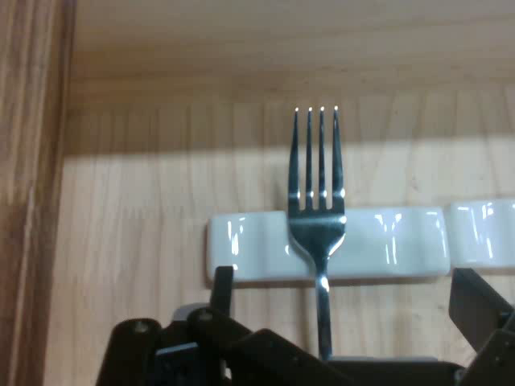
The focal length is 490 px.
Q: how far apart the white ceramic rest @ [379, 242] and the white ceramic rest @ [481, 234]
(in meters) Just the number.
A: 0.047
